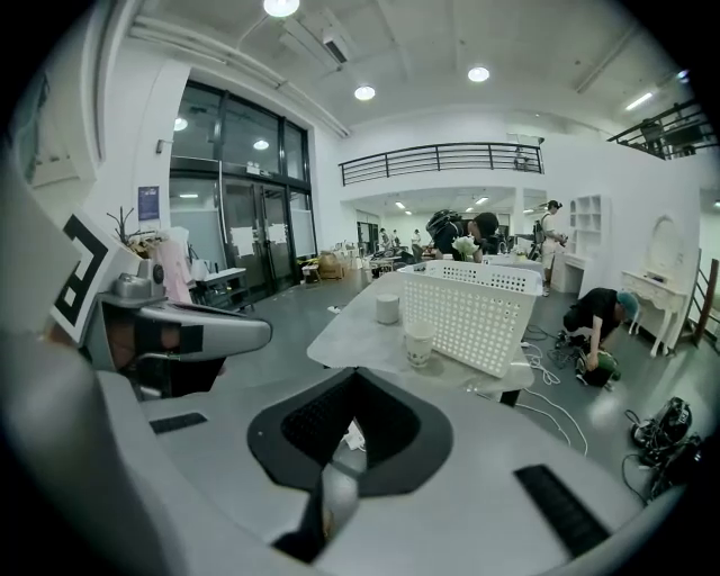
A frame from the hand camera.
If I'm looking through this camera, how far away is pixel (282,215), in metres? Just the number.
3.727

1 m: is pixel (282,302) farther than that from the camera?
Yes

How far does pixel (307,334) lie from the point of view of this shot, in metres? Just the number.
2.061

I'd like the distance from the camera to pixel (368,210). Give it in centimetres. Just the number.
628.4

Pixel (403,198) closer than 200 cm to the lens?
No

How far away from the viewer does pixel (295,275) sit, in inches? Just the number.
165.0

